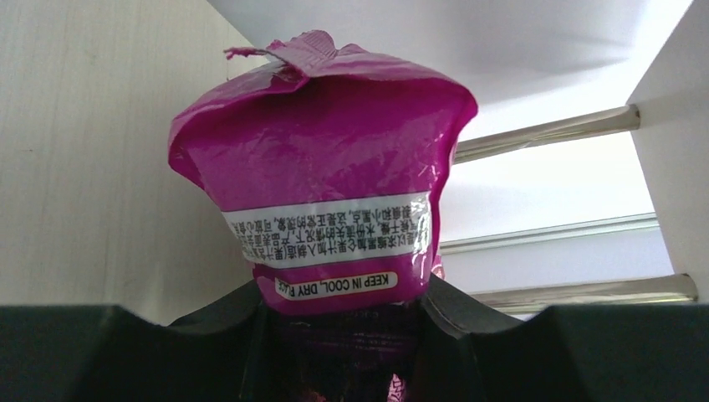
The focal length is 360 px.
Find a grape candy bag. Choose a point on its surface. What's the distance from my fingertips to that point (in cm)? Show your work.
Where the fingertips would meet: at (351, 250), depth ≈ 14.9 cm
Grape candy bag: at (313, 144), depth ≈ 7.4 cm
Ahead = object depth − fingertip depth = 7.4 − 14.9 = -7.5 cm
Right of the fingertips ≈ -0.7 cm
Down from the fingertips ≈ -3.1 cm
Total distance = √(ahead² + right² + down²) = √((-7.5)² + (-0.7)² + (-3.1)²) = 8.1 cm
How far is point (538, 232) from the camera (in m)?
0.886
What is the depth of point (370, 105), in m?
0.075
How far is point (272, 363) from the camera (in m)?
0.083
